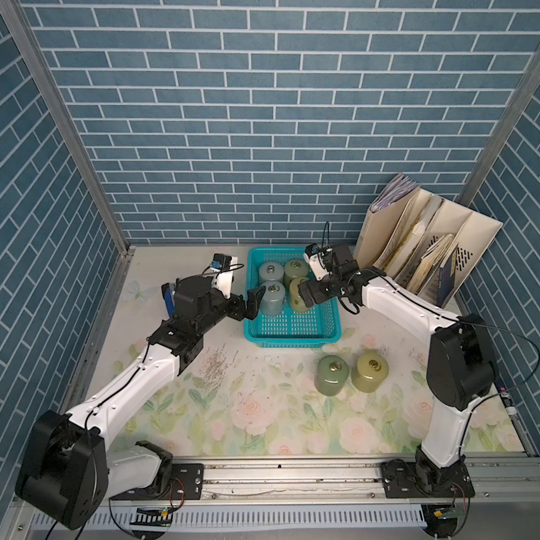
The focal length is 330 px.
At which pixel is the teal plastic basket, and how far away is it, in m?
(255, 257), 1.087 m
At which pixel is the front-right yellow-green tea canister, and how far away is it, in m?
(369, 372), 0.839 m
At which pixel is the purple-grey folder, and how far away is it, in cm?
(402, 185), 99.1 cm
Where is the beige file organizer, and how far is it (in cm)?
(425, 242), 109.5 cm
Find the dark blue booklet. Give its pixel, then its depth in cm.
(446, 284), 97.8 cm
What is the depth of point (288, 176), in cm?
104.8
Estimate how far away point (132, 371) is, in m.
0.516
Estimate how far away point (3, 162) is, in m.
0.704
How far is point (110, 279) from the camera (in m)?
1.192
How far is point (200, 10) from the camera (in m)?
0.726
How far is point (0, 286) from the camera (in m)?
0.696
